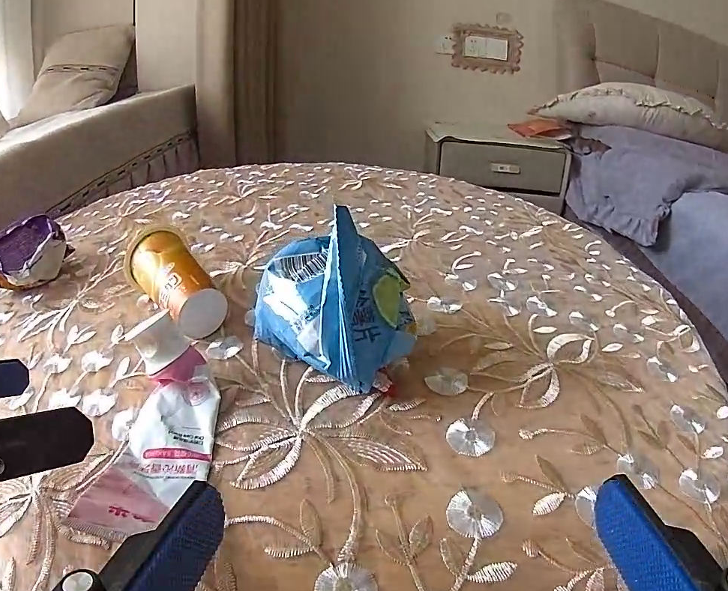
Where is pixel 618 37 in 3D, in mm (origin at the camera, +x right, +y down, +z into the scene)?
(949, -1065, 1408)

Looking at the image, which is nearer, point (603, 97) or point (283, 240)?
point (283, 240)

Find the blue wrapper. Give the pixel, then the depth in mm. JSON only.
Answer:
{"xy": [334, 309], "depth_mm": 219}

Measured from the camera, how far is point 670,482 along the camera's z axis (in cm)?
17.7

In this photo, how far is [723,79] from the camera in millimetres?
1413

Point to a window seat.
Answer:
(34, 165)

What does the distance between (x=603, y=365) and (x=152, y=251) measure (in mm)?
313

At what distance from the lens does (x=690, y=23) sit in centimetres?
138.6

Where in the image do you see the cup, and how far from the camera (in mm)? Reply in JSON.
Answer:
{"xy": [170, 279], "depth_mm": 283}

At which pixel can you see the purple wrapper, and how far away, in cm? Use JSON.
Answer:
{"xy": [24, 249], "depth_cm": 34.9}

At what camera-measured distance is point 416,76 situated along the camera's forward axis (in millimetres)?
1647

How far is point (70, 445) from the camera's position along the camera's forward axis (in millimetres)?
119

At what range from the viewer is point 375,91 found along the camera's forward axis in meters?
1.676

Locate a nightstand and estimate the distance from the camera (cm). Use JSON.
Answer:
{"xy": [501, 163], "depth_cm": 147.5}

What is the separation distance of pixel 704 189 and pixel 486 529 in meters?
1.177

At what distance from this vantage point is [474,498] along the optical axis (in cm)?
18.0

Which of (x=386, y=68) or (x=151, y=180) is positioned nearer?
(x=151, y=180)

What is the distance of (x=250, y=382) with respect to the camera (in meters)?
0.251

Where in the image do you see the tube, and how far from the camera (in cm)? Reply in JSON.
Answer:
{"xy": [162, 435], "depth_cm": 21.0}

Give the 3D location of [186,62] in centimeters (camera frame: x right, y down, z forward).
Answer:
(-55.5, -73.1, 122.3)

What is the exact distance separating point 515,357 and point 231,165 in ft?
3.761

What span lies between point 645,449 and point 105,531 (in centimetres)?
25.2

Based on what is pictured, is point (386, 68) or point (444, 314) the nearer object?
point (444, 314)
